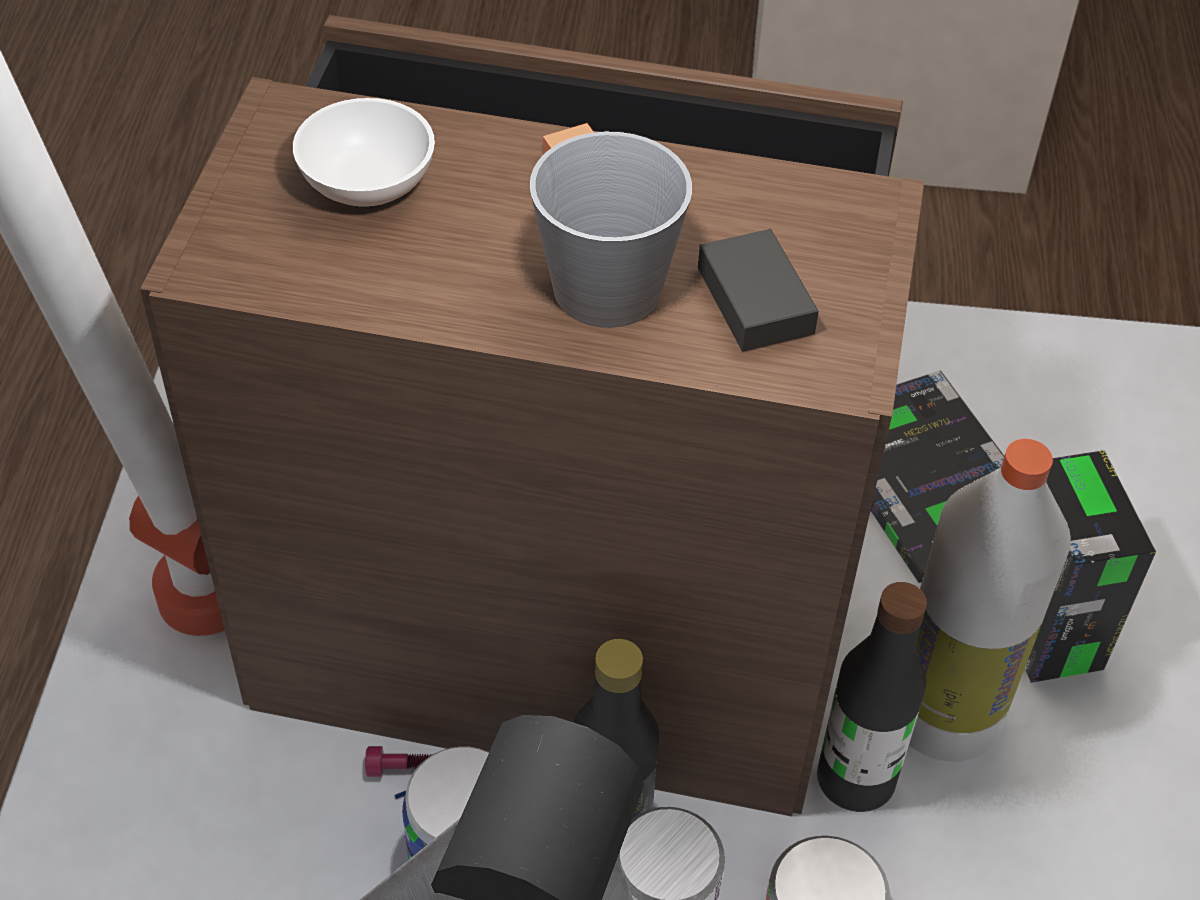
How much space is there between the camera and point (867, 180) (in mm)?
1096

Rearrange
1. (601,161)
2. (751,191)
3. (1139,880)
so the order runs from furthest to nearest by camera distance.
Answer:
1. (1139,880)
2. (751,191)
3. (601,161)

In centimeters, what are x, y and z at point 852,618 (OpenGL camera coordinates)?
(20.4, -13.6, -143.3)

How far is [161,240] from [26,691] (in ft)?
2.53

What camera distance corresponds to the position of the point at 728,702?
1218 mm

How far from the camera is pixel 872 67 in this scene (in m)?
2.54

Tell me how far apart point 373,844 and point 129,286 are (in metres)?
1.43

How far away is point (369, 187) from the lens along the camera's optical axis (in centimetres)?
103.7

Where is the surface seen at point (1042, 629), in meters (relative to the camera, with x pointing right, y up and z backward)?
(0.338, -0.137, -1.356)

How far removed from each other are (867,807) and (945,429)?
37.7cm

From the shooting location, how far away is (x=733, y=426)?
100.0cm

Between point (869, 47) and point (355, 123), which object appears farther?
point (869, 47)

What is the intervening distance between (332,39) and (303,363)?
0.29 metres

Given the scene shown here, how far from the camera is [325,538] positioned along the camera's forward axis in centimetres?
116.8

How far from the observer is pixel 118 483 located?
150.4cm

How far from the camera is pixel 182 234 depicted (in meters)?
1.05

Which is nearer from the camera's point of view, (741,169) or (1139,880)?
(741,169)

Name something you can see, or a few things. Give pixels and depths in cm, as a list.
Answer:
- box [757, 289]: 100.4 cm
